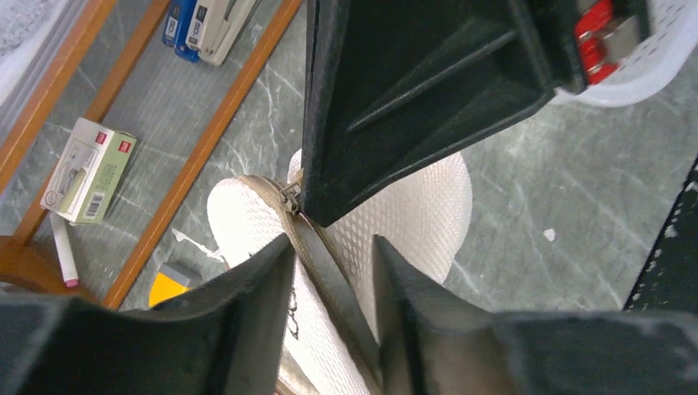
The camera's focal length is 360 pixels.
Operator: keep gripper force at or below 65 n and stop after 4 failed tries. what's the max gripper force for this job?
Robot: the gripper force should stay at or below 65 n.
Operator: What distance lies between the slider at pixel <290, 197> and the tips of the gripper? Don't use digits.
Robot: three centimetres
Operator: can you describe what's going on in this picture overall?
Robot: a white fabric pouch with a zip is in front of the gripper's dark fingers, and a big black pointed part reaches in from the top near the zip. around it on a grey marbled surface are wooden bars, a small green and white box, a pen and some other bits and pieces.
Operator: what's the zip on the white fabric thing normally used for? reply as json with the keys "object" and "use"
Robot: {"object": "zip", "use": "opening and closing the pouch"}
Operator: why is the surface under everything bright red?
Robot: it's not red, it's grey and marbled
